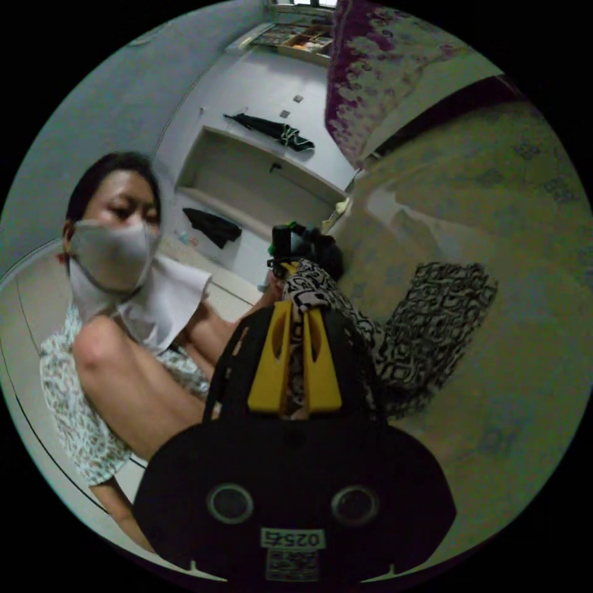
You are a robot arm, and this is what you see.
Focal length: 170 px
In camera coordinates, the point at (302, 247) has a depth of 81 cm.
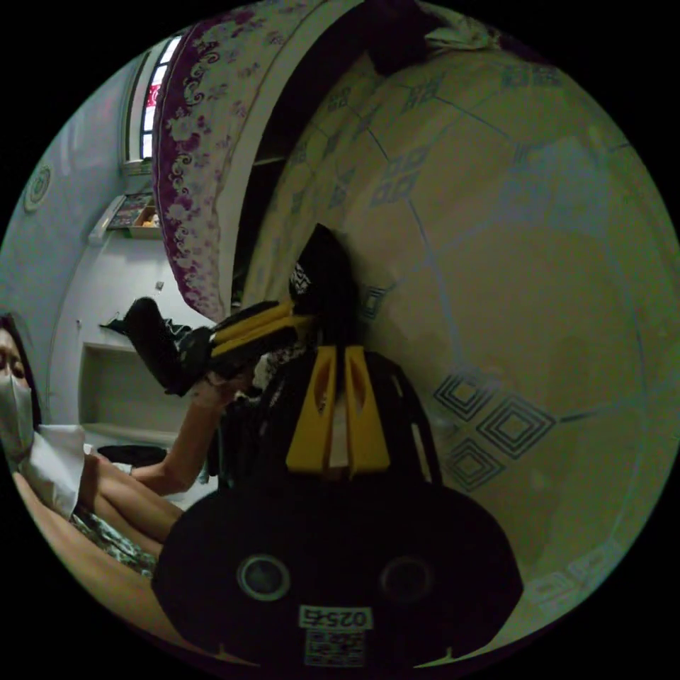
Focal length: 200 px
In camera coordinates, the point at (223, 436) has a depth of 71 cm.
